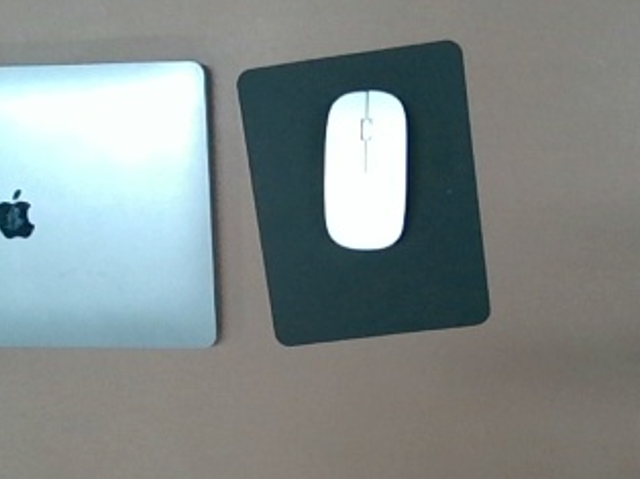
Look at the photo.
For the white mouse, the width is 2 in.
The straight-line distance between the white mouse at 365,182 and the silver laptop at 11,202 is 11 in.
The longest measurement of the white mouse is around 4 in.
